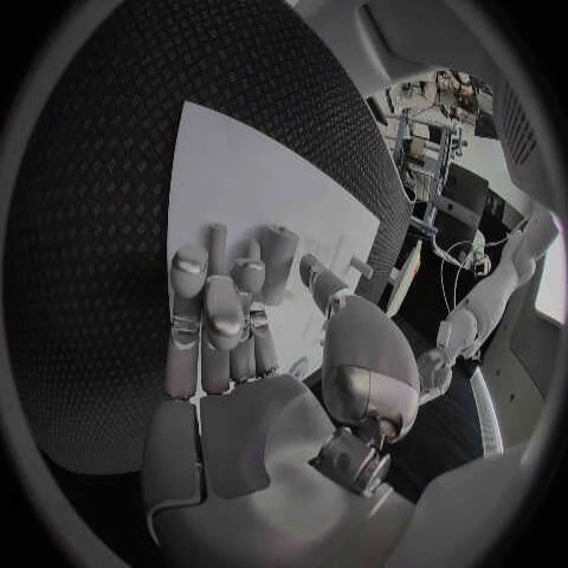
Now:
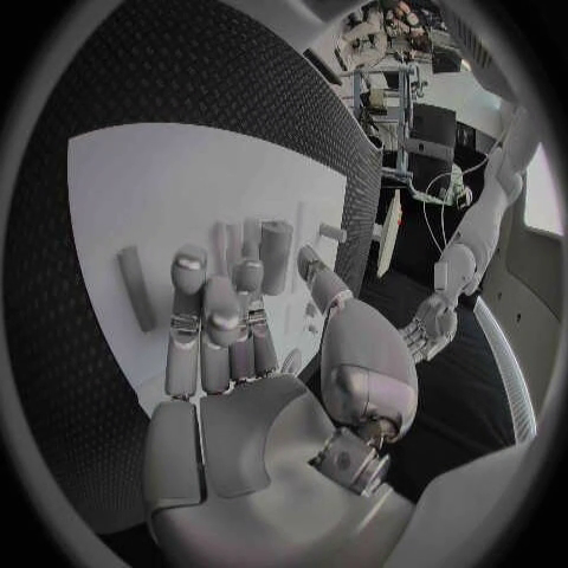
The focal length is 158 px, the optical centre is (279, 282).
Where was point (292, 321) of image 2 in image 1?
[310, 331]
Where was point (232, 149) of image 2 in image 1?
[305, 175]
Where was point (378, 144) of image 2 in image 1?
[410, 196]
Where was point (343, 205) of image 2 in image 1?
[372, 244]
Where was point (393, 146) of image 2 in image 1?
[424, 197]
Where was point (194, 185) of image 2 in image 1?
[273, 193]
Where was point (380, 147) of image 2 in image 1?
[412, 199]
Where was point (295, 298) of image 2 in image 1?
[317, 312]
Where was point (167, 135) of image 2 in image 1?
[263, 144]
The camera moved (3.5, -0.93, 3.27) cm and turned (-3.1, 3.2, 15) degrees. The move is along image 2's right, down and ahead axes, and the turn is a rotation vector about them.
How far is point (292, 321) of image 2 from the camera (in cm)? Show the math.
In image 1: (310, 331)
Lens distortion: too large to triangulate
Depth ~ 27.2 cm
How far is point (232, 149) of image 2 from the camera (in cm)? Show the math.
In image 1: (305, 175)
Lens distortion: too large to triangulate
Depth ~ 11.7 cm
